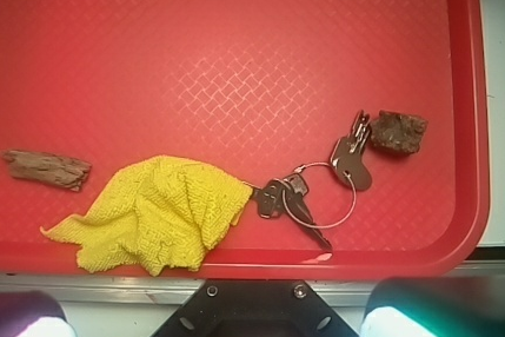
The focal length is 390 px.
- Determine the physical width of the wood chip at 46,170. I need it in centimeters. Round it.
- 2 cm.
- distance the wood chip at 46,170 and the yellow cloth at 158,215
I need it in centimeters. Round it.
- 9 cm.
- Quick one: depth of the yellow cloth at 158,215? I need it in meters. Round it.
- 0.26 m.
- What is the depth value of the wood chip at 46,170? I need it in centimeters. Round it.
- 28 cm.
